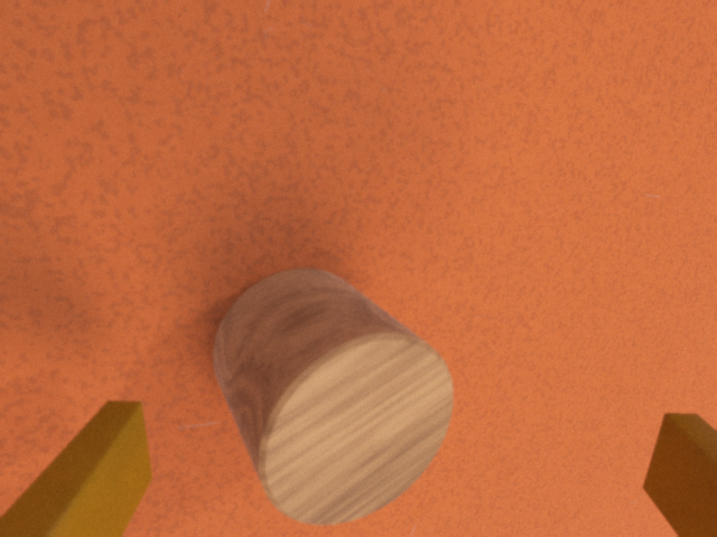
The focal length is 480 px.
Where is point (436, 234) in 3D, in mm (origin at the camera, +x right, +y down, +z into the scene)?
(24, -11, 148)

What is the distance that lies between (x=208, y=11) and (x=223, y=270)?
2.28 inches

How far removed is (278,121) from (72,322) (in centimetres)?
6.6

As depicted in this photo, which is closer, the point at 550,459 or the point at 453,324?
the point at 453,324

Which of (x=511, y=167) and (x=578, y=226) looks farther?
(x=578, y=226)

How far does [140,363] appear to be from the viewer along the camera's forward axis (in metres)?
0.118

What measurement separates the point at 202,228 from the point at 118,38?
0.139ft

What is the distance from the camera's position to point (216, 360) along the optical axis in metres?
0.121

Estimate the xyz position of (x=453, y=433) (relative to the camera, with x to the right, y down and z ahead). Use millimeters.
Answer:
(36, 62, 181)

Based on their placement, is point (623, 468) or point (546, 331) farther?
point (623, 468)

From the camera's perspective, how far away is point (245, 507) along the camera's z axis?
0.480 ft

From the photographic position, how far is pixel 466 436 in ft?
0.607

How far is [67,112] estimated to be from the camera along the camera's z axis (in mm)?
95

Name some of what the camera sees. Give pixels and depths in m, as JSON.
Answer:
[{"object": "cylinder", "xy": [329, 395], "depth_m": 0.092}]

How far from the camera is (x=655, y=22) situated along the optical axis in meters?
0.163

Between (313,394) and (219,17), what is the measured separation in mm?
81

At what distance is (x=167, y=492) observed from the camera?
13.2cm

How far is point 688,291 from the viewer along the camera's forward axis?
0.749 ft
